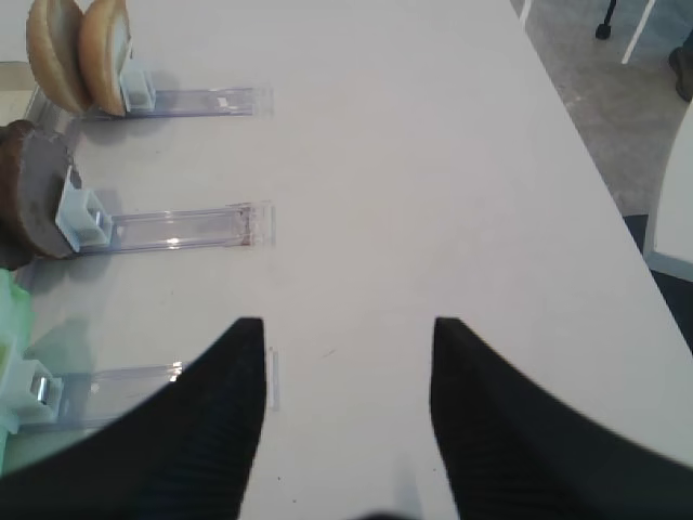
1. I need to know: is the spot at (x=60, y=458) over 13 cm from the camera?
no
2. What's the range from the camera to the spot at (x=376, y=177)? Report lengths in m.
about 0.438 m
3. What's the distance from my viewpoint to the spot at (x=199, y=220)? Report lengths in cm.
about 40.6 cm
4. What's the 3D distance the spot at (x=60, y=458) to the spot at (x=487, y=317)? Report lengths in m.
about 0.323 m
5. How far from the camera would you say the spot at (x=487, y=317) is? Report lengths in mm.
about 360 mm
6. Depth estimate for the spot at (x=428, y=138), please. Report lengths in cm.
about 46.8 cm
